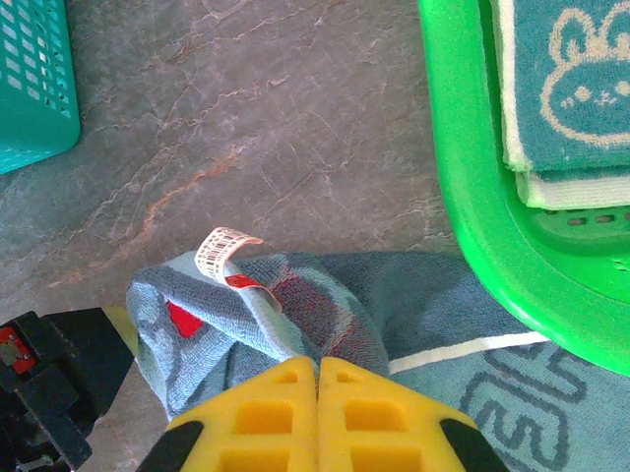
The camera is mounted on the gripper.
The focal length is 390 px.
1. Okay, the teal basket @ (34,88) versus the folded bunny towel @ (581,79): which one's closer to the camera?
Closer: the folded bunny towel
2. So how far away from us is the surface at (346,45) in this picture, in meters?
Looks like 0.227 meters.
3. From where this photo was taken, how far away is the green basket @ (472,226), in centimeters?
It's roughly 11.1 centimeters from the lens.
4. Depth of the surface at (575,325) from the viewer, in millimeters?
I'd estimate 104 millimeters.
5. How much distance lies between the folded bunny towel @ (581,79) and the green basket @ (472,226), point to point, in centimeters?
Approximately 11.5 centimeters.
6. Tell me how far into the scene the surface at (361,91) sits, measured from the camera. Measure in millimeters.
The camera is 223 millimeters from the surface at (361,91).
